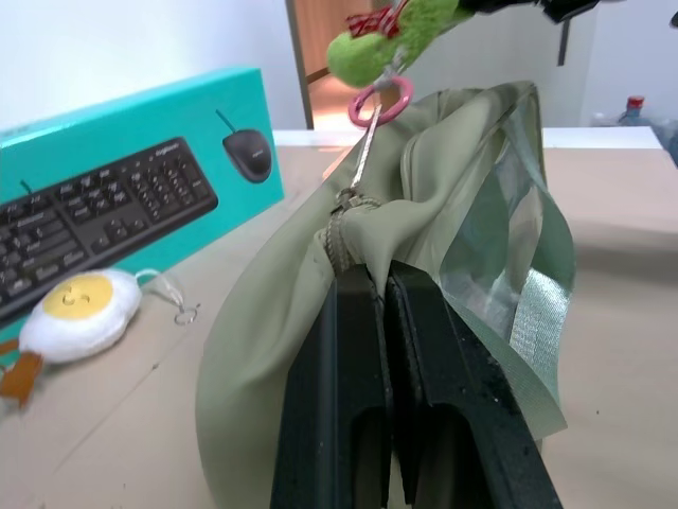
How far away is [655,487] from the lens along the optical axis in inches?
7.43

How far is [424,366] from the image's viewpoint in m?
0.063

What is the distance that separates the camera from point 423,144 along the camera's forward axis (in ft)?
0.439

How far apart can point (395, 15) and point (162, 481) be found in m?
0.254

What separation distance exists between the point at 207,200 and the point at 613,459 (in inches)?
15.20

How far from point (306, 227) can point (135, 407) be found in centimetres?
23.0

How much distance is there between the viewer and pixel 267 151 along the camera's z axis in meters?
0.482

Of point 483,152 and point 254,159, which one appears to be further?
point 254,159

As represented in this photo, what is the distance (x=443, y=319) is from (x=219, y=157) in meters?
0.405

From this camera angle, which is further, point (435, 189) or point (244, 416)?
point (435, 189)

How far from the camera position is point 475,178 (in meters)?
0.139

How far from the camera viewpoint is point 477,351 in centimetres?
6.6

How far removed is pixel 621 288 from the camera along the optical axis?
306 millimetres

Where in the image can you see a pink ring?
[380,102]

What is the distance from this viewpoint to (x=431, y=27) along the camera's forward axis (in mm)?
143

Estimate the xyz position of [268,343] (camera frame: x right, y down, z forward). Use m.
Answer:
(-0.016, 0.020, 0.098)

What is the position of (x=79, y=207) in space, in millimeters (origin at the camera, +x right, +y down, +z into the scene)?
(-211, -40, 338)

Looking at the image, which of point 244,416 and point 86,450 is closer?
point 244,416
